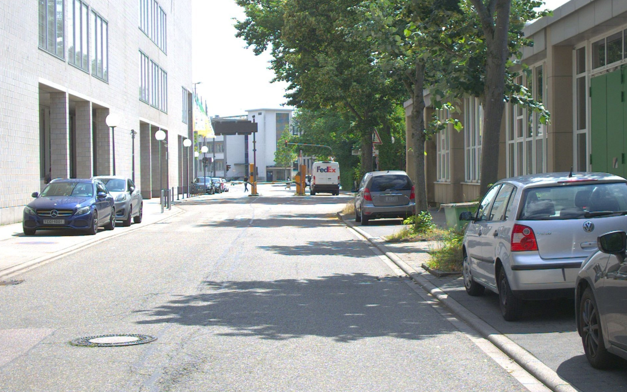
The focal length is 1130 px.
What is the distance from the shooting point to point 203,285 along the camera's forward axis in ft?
52.3

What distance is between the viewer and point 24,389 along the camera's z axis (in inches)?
325

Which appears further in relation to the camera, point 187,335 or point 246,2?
point 246,2

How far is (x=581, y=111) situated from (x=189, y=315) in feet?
48.5

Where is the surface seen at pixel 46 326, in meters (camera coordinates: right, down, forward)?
(-2.80, 1.36, 11.85)

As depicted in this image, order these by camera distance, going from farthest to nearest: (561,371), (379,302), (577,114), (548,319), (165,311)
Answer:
(577,114), (379,302), (165,311), (548,319), (561,371)

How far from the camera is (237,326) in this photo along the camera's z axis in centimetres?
1155

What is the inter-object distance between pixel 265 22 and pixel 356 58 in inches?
1361

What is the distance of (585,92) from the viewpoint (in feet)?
81.8

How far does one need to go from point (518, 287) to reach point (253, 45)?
62.1m

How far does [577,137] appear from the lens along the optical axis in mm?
24983

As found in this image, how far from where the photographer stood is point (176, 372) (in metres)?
8.92

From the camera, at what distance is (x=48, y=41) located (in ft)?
129

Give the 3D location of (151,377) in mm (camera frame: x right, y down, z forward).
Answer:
(-1246, 1387, 8711)

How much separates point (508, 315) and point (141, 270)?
791cm

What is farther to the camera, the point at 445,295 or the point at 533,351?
the point at 445,295

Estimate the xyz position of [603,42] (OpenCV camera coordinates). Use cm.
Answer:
(603, -318, 2353)

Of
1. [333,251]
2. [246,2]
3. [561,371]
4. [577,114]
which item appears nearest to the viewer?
[561,371]

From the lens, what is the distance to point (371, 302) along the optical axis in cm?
1391

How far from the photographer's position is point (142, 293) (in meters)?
15.1

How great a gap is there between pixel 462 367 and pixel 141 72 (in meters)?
55.4

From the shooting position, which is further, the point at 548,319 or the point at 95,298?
the point at 95,298

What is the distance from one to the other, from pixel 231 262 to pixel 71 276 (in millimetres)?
2934
